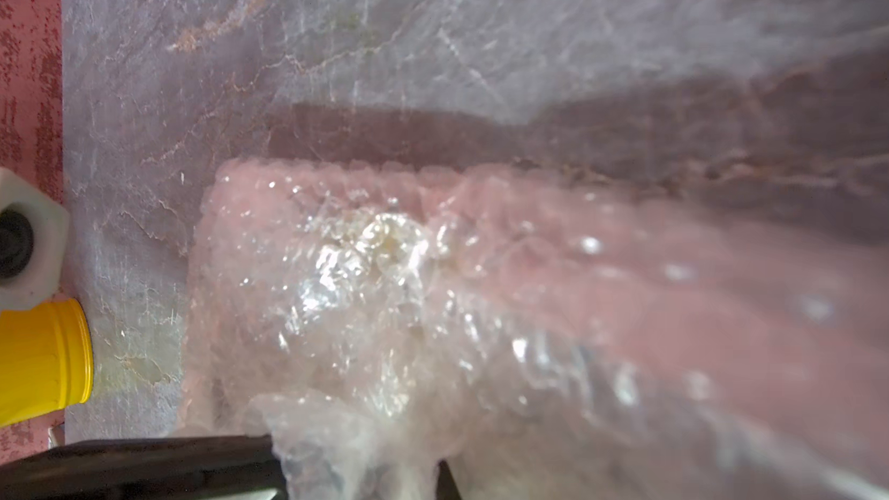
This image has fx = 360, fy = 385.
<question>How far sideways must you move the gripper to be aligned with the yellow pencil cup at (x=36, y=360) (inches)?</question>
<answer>left 11.6</answer>
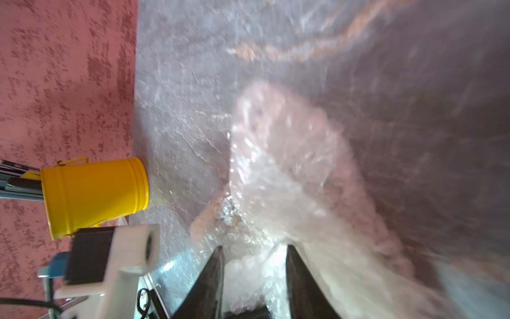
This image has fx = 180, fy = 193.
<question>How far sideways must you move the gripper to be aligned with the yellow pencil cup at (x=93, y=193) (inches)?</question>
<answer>left 9.2</answer>
